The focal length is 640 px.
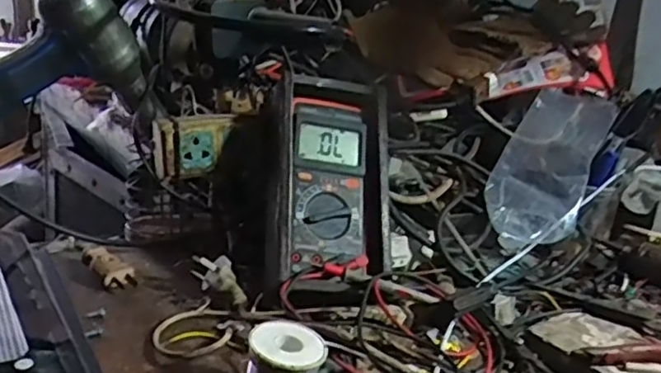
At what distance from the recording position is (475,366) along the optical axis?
0.51 meters

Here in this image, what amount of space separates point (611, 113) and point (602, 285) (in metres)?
0.24

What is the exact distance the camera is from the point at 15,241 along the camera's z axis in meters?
0.55

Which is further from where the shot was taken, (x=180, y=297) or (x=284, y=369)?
(x=180, y=297)

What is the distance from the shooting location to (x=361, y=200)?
1.922ft

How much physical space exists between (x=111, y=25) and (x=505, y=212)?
432 mm

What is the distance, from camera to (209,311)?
52.8cm

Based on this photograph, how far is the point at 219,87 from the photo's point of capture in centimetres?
63.4

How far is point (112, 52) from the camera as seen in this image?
1.831 feet

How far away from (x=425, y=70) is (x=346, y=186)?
326 mm

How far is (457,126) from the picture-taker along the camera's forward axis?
0.87 m

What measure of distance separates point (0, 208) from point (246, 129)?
131.5cm

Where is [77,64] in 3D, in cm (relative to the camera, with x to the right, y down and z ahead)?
(-21.9, -10.5, 55.2)

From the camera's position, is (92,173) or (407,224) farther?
(92,173)

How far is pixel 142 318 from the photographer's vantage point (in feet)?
1.68

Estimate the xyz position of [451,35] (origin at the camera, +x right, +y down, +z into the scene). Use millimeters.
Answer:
(173, -217, 916)

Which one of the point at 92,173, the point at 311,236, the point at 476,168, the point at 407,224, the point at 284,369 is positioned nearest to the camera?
the point at 284,369

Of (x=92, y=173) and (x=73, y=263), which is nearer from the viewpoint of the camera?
(x=73, y=263)

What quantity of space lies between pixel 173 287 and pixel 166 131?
13.9 centimetres

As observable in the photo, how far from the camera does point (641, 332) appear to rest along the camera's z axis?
1.792 ft

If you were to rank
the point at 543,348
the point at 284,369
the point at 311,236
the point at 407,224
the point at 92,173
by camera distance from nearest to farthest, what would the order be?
1. the point at 284,369
2. the point at 543,348
3. the point at 311,236
4. the point at 407,224
5. the point at 92,173

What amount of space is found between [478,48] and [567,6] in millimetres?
253

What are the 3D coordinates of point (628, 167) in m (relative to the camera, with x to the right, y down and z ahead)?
(0.340, -0.022, 0.727)
